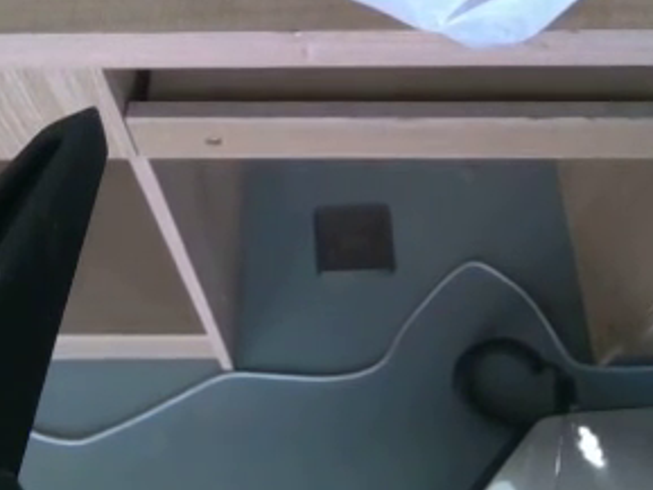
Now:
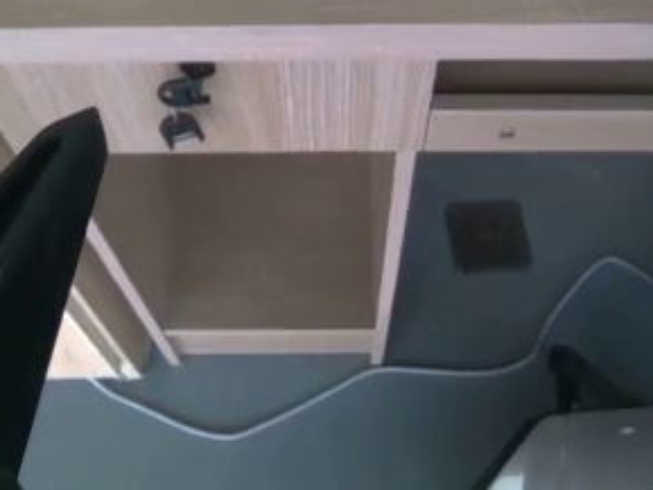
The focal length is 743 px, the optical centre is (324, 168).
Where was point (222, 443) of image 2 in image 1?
[69, 448]
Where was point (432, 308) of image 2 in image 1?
[290, 312]
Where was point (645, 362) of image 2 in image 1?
[497, 367]
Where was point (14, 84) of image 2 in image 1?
out of view
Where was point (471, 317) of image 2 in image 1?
[328, 321]
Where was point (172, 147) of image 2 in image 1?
out of view
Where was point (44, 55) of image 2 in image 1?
out of view
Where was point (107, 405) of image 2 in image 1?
out of view
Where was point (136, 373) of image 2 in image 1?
out of view
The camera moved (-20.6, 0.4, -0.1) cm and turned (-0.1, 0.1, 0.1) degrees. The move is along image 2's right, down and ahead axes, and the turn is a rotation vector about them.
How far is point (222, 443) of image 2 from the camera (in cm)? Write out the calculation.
Match in image 1: (69, 448)
Lens distortion: small
Without the rotation = (69, 448) rotated by (0.1, -0.1, -0.1) degrees = (68, 447)
Disparity in x = 68 - 222 = -154 px
Pixels from centre = 68 - 324 = -256 px
Depth = (focal length * move right - pixels from centre * move ahead) / disparity = (743 * (-20.6) - (-256) * (-0.1)) / (-154) = (-15305.8 - 25.6) / (-154) = -15331.4 / (-154) = 99.6 cm
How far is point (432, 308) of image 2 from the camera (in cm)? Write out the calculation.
Match in image 1: (290, 312)
Lens distortion: small
Without the rotation = (290, 312) rotated by (0.1, -0.1, -0.1) degrees = (289, 311)
Disparity in x = 289 - 432 = -143 px
Pixels from centre = 289 - 324 = -35 px
Depth = (focal length * move right - pixels from centre * move ahead) / disparity = (743 * (-20.6) - (-35) * (-0.1)) / (-143) = (-15305.8 - 3.5) / (-143) = -15309.3 / (-143) = 107.1 cm
